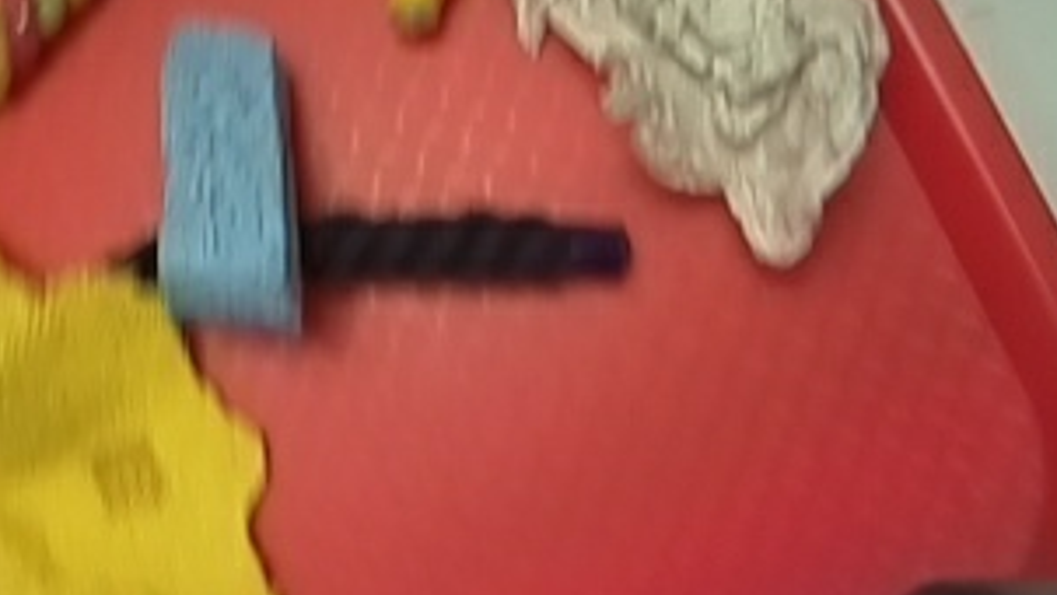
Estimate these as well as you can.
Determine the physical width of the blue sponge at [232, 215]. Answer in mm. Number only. 27
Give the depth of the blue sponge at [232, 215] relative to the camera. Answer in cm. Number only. 24.1
